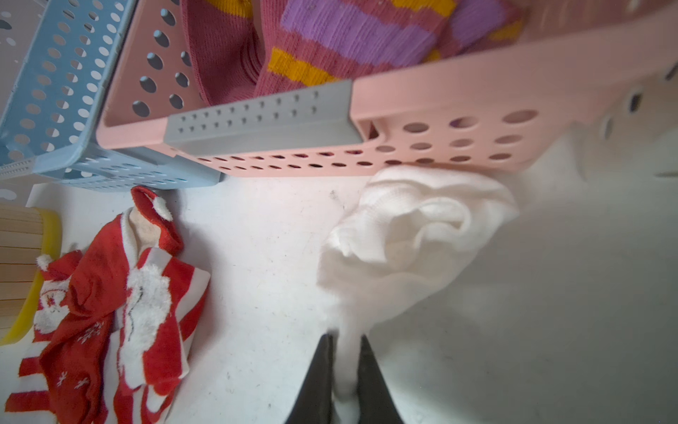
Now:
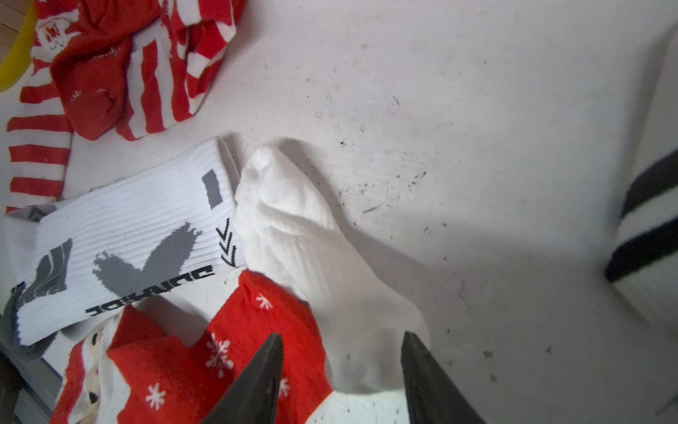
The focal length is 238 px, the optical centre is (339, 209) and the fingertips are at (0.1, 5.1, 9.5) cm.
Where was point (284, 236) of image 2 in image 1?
out of view
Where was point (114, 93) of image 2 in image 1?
[90, 393]
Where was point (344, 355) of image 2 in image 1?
out of view
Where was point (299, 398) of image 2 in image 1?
out of view
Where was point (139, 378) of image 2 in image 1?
out of view
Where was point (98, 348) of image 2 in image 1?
out of view
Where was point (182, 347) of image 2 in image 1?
out of view
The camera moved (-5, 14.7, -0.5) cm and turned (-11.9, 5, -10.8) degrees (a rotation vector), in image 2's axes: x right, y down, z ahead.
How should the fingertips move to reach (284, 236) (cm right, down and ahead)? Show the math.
Match in image 1: out of view, so can't triangulate
Depth ≈ 12.5 cm
Right of the camera = (x - centre x) * depth / focal length = (284 - 339) * 12.5 / 238 = -2.9 cm
Down from the camera = (y - centre y) * depth / focal length = (236 - 209) * 12.5 / 238 = 1.4 cm
Offset = (right, down, depth) - fingertips = (-2.9, 1.4, 12.5) - (0.1, 5.1, 9.5) = (-3.0, -3.7, 3.0) cm
If I closed now, would that point be between the fingertips? no
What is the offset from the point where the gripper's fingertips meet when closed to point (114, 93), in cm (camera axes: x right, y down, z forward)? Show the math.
Match in image 1: (90, 393)
Lens distortion: small, but non-square pixels can throw off triangulation
Depth ≈ 20.0 cm
Right of the camera ≈ -19.0 cm
Down from the camera ≈ -9.1 cm
Offset = (right, down, depth) - fingertips = (-19.0, -9.1, 20.0) - (0.1, 5.1, 9.5) = (-19.1, -14.2, 10.5) cm
If I closed now, would that point be between the fingertips? no
